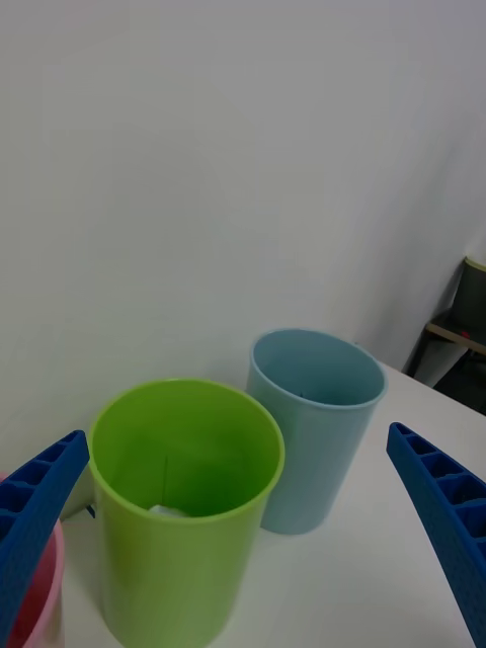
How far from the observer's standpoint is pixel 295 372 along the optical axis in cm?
57.2

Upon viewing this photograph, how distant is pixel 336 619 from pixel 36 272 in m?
0.482

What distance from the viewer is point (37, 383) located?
410 millimetres

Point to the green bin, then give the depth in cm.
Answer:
(186, 527), 27.5 cm

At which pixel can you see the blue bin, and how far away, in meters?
[313,434], 0.428 meters

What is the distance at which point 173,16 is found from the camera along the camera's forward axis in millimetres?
351

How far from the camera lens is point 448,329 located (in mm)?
1448

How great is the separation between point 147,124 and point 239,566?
0.418 m

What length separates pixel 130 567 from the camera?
1.043 feet

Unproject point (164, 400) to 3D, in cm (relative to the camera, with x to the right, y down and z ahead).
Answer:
(-7.9, 7.7, 40.9)

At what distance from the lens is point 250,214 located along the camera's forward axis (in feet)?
1.747

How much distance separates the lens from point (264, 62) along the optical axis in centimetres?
44.2

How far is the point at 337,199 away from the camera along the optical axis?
2.192 feet

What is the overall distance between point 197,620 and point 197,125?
1.588ft

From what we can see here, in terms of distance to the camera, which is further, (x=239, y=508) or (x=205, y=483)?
(x=205, y=483)

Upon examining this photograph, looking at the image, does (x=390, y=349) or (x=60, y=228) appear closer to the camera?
(x=60, y=228)

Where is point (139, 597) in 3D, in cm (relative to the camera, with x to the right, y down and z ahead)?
(-8.7, 23.2, 33.6)

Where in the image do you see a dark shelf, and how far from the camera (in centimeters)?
[466, 324], 148.8 centimeters

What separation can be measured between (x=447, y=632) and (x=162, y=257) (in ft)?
1.743

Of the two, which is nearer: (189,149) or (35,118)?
(35,118)
